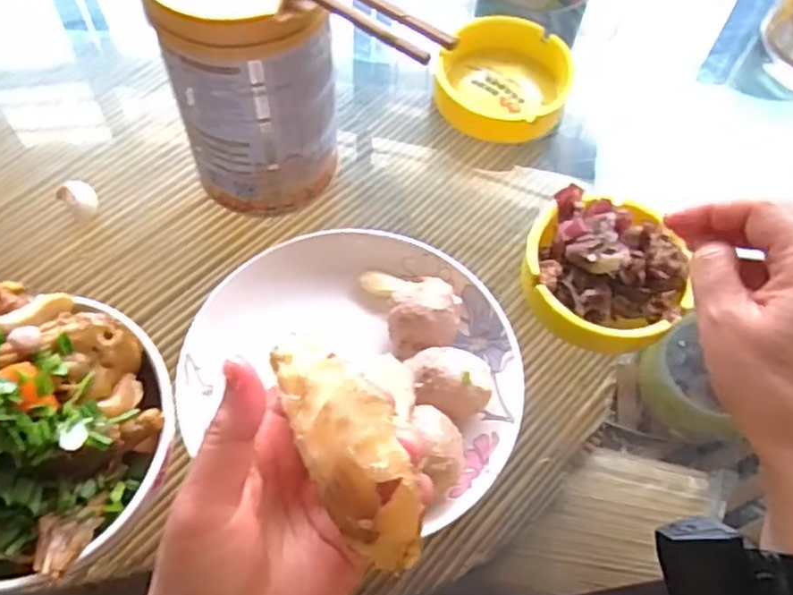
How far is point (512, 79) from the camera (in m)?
0.496
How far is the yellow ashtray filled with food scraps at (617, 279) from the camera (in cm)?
40.8
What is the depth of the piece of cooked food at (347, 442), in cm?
25.5
